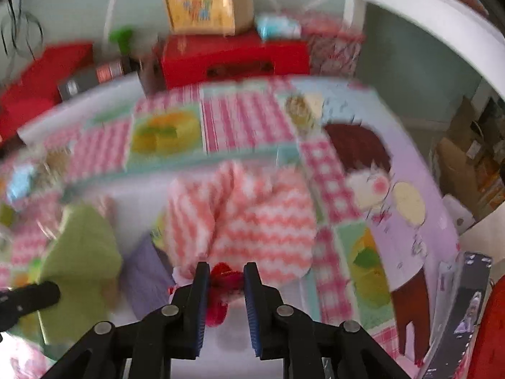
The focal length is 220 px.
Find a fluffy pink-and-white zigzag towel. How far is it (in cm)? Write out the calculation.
Position in the image: (255, 216)
Edges: (164, 223), (316, 223)
Size in the image = 316 - 164 = 152 px
Real size ≈ 14.1 cm
Depth = focal length * real size / size in the image = 220 * 14.1 / 152 = 20.4 cm
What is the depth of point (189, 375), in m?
0.162
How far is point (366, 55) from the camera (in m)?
0.549
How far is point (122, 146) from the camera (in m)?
0.311
